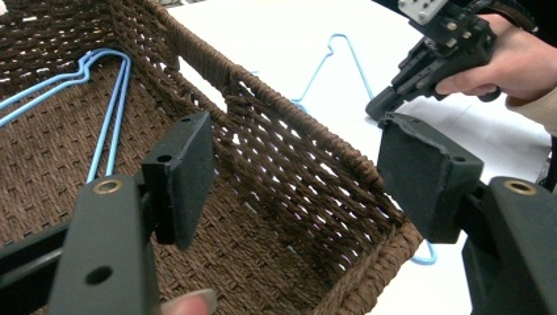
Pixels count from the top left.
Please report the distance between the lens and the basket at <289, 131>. The camera is 17.7 centimeters from the basket at <289, 131>.
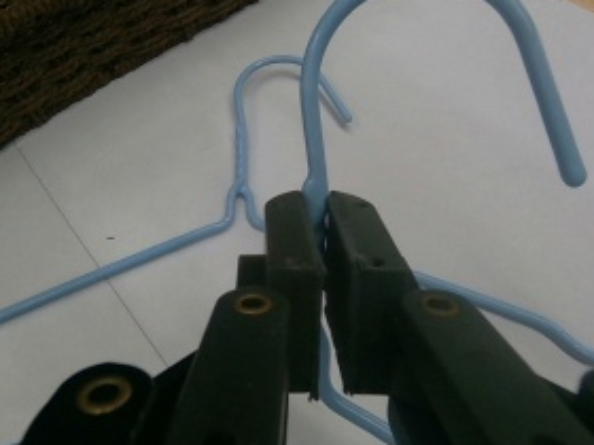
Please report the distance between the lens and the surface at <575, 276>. The camera is 19.5 centimeters from the surface at <575, 276>.
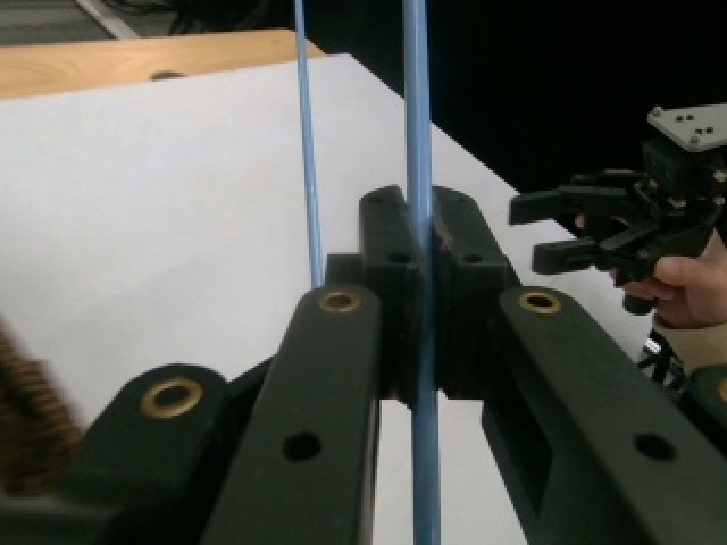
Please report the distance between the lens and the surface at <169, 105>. The camera is 44.8 centimeters from the surface at <169, 105>.
